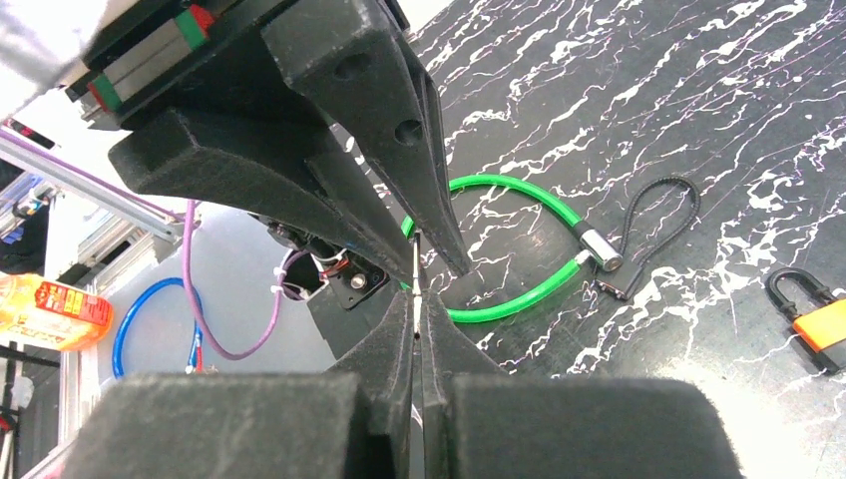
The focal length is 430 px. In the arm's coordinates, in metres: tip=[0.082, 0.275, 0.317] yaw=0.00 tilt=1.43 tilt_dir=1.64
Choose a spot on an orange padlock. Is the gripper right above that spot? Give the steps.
Orange padlock: pixel (820, 324)
Going straight down, the gripper lands at: (556, 420)
Error right in the picture ~ 0.207 m
Error up in the picture ~ 0.049 m
Picture right, in the arm's axes = (cos(yaw), sin(yaw)) = (cos(0.00), sin(0.00)) = (1.000, 0.000)
Picture up, in the arm's axes = (-sin(yaw), cos(yaw)) = (0.000, 1.000)
Move = error right * picture right + error up * picture up = 0.207 * (1.000, 0.000) + 0.049 * (0.000, 1.000) = (0.207, 0.049) m
Goal = tip + move = (0.082, 0.275) + (0.207, 0.049) = (0.289, 0.324) m
Length of the move = sqrt(0.207**2 + 0.049**2) = 0.213 m
Lined up (within 0.02 m)? 0.213 >= 0.02, so no
